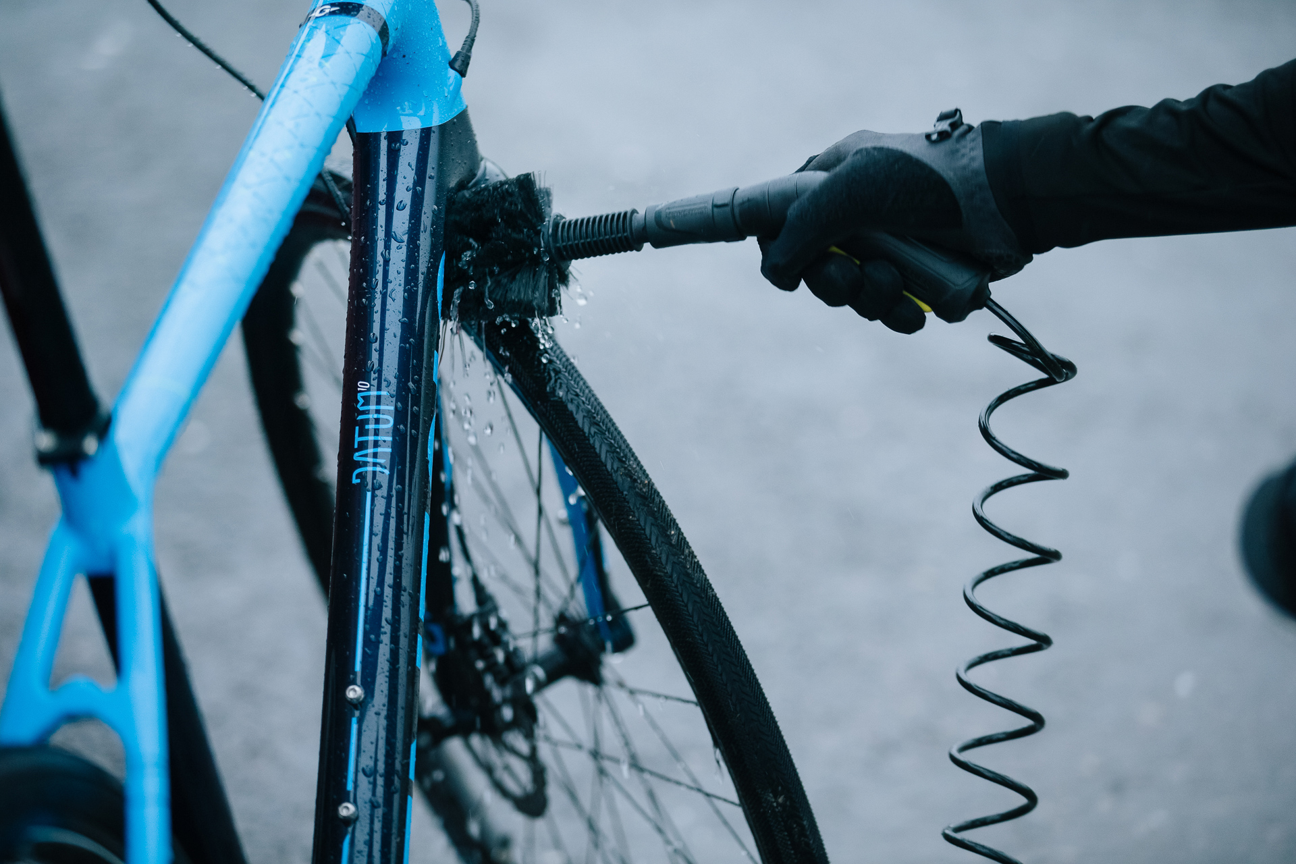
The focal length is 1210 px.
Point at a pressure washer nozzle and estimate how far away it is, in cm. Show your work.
Position in the image: (547, 241)
Edge pixels: (450, 241), (987, 268)
Size in pixels = √((987 − 450)² + (268 − 241)²) = 538 px
Actual size ≈ 32.5 cm
Distance = focal length × actual size / size in pixels = 1210 × 32.5 / 538 = 73.1 cm
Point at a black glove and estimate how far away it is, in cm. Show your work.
Position in the image: (891, 205)
Edge pixels: (761, 270), (987, 181)
Size in pixels = √((987 − 761)² + (270 − 181)²) = 243 px
Actual size ≈ 13.6 cm
Distance = focal length × actual size / size in pixels = 1210 × 13.6 / 243 = 67.7 cm
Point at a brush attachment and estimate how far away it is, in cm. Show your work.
Position in the image: (501, 253)
Edge pixels: (499, 316), (502, 180)
Size in pixels = √((502 − 499)² + (316 − 180)²) = 136 px
Actual size ≈ 8.4 cm
Distance = focal length × actual size / size in pixels = 1210 × 8.4 / 136 = 74.7 cm
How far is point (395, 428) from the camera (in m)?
0.701
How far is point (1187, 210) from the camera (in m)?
0.661
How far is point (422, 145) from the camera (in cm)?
72.6
